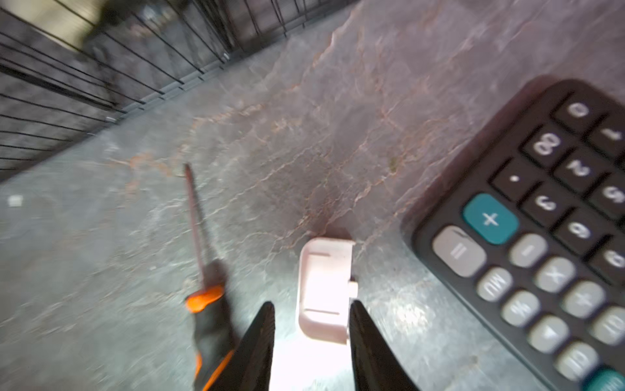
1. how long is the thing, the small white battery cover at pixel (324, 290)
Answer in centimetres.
The physical length of the small white battery cover at pixel (324, 290) comes to roughly 6.0 centimetres.
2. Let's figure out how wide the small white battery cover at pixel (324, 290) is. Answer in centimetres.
The small white battery cover at pixel (324, 290) is roughly 3.5 centimetres across.
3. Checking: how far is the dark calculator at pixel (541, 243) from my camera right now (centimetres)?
Measured from the camera, the dark calculator at pixel (541, 243) is 10.4 centimetres away.
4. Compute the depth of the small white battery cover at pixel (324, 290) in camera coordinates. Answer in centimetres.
As far as I can tell, the small white battery cover at pixel (324, 290) is 12.6 centimetres from the camera.
